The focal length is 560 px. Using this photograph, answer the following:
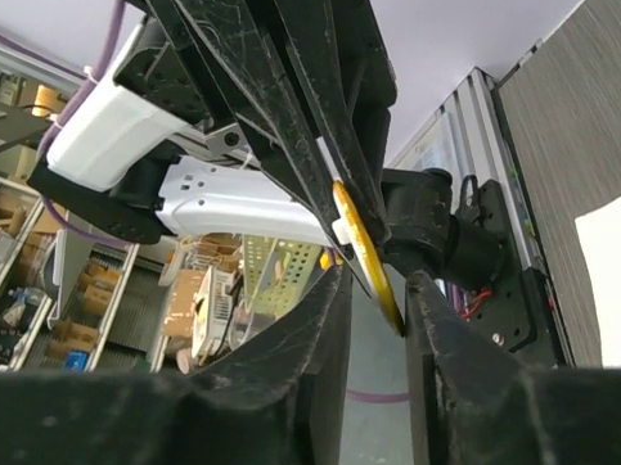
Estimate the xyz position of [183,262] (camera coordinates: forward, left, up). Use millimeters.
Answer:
(4170, 895, -213)

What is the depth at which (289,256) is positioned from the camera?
922 mm

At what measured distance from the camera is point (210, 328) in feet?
9.608

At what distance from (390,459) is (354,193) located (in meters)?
0.494

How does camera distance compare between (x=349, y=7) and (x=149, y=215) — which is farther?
(x=149, y=215)

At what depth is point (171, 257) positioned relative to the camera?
4.542 metres

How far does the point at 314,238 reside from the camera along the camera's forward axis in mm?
507

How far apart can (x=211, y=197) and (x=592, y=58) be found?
392 millimetres

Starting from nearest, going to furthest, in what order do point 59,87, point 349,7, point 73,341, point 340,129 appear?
point 340,129 → point 349,7 → point 59,87 → point 73,341

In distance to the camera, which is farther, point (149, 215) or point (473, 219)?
point (473, 219)

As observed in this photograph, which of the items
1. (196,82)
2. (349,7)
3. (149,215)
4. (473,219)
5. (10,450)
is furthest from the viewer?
(473,219)

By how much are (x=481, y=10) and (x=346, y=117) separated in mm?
594

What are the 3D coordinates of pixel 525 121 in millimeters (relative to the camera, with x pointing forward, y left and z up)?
(581, -236, 122)

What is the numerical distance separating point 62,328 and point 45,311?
0.150 meters

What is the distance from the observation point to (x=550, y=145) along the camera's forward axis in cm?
52.6

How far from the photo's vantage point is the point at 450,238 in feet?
1.619

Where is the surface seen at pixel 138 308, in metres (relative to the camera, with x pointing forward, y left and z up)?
(4.283, 1.235, -0.554)

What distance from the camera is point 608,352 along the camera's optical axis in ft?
1.238

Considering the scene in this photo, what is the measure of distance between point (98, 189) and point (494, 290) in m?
0.364

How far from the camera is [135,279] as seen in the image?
4425mm

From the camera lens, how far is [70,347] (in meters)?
3.815

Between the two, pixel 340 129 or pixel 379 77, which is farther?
pixel 379 77
